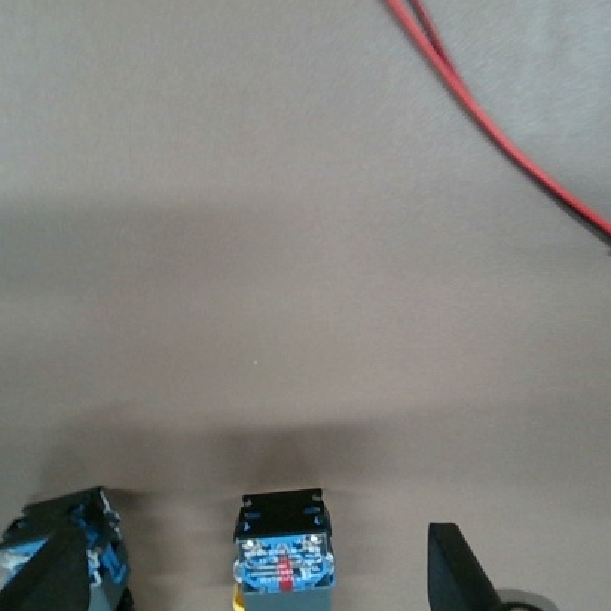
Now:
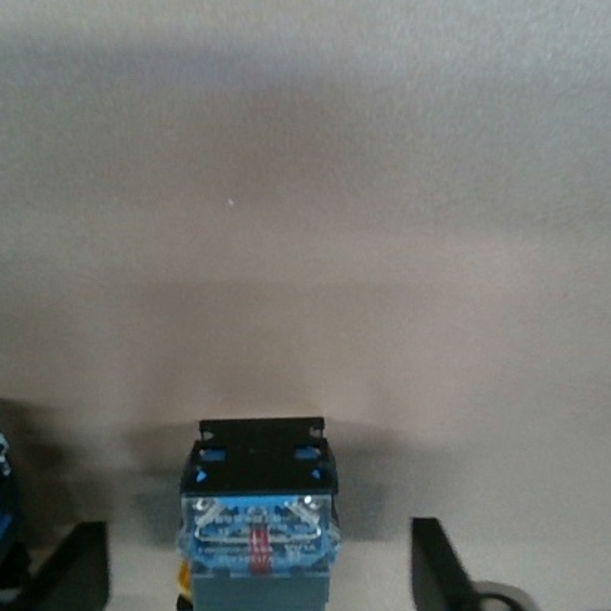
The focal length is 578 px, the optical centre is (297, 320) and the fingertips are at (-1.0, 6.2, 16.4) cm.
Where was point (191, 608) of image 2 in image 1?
out of view
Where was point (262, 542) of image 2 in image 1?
[286, 567]
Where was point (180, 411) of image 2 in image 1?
[231, 490]
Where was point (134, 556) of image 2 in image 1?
[203, 595]
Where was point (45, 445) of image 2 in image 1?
[145, 518]
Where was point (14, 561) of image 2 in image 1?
[126, 598]
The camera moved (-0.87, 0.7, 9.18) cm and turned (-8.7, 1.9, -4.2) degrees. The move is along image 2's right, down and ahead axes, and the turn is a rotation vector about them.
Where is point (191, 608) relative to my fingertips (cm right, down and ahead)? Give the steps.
Match in image 1: out of view, so can't triangulate
Depth: about 14.9 cm
Right of the camera = (x - centre x) * depth / focal length = (191 - 297) * 14.9 / 578 = -2.7 cm
Down from the camera = (y - centre y) * depth / focal length = (608 - 320) * 14.9 / 578 = 7.4 cm
From the fingertips = (right, down, depth) - fingertips = (-2.7, 7.4, 14.9) - (-1.0, 6.2, 16.4) = (-1.7, 1.2, -1.5) cm
If I closed now, would that point be between the fingertips? maybe
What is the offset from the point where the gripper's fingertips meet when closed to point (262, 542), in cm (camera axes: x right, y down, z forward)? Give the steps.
Match in image 1: (286, 567)
Lens distortion: small
Corrected for the turn = (286, 567) rotated by (8.7, -1.9, 4.2) degrees = (254, 467)
Parallax in y = 467 - 542 = -75 px
Pixels from centre = 467 - 320 = 147 px
Depth = (focal length * move down - pixels from centre * move ahead) / parallax = (578 * 0.7 - 147 * 9.18) / (-75) = (404.6 - 1349.46) / (-75) = -944.86 / (-75) = 12.6 cm
Right of the camera = (x - centre x) * depth / focal length = (262 - 297) * 12.6 / 578 = -0.8 cm
Down from the camera = (y - centre y) * depth / focal length = (542 - 320) * 12.6 / 578 = 4.8 cm
From the fingertips = (right, down, depth) - fingertips = (-0.8, 4.8, 12.6) - (-1.0, 6.2, 16.4) = (0.2, -1.4, -3.8) cm
If I closed now, would that point be between the fingertips? maybe
